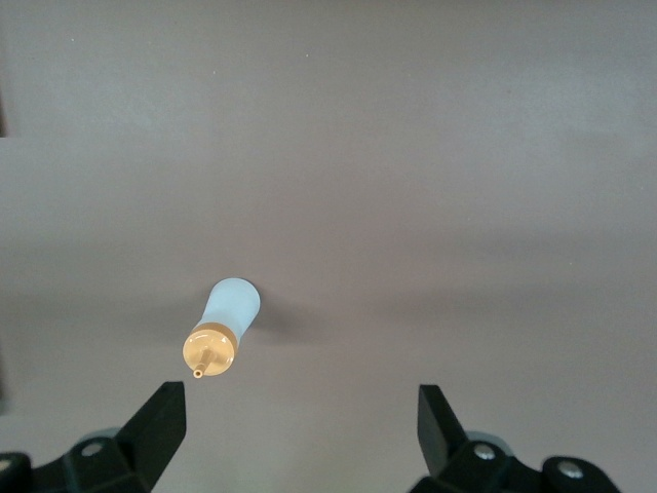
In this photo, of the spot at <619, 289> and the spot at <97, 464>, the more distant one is the spot at <619, 289>.
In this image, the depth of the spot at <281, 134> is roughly 51.3 centimetres.
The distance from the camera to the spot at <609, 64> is 50.3 centimetres.
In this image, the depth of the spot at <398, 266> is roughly 55.6 centimetres.
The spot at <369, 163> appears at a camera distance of 52.4 centimetres.
